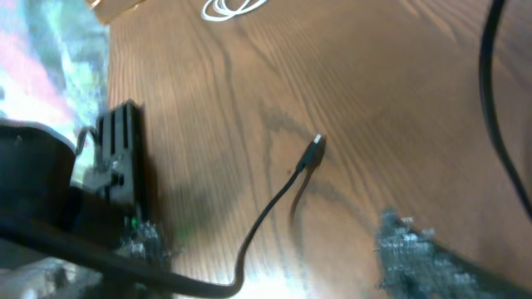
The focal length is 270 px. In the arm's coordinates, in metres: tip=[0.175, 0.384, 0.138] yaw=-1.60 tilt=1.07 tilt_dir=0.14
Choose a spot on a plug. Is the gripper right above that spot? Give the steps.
Plug: pixel (314, 149)
Going straight down, the gripper lands at: (319, 297)
Offset right in the picture: about 0.010 m
Offset up in the picture: about 0.133 m
Picture right, in the arm's axes = (cos(yaw), sin(yaw)) = (cos(-1.60), sin(-1.60)) = (-0.029, -1.000)
Picture up, in the arm's axes = (-sin(yaw), cos(yaw)) = (1.000, -0.029)
Move = offset right * picture right + offset up * picture up = 0.010 * (-0.029, -1.000) + 0.133 * (1.000, -0.029) = (0.133, -0.014) m
Goal = tip + move = (0.175, 0.384) + (0.133, -0.014) = (0.308, 0.370) m
Distance to move = sqrt(0.133^2 + (-0.014)^2) = 0.134 m
Lined up (within 0.02 m)? 0.134 >= 0.02, so no
